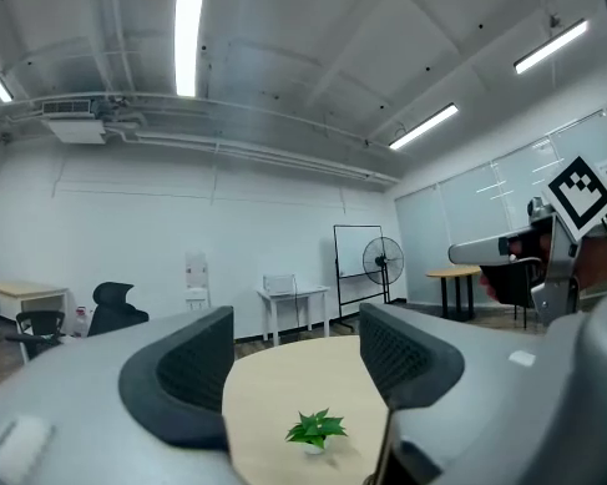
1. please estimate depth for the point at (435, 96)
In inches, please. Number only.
90.5
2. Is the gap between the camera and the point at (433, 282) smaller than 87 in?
No
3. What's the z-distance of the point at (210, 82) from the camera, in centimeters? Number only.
186.2
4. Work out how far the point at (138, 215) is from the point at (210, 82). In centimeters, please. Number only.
206.6
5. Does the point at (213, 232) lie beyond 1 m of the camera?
Yes
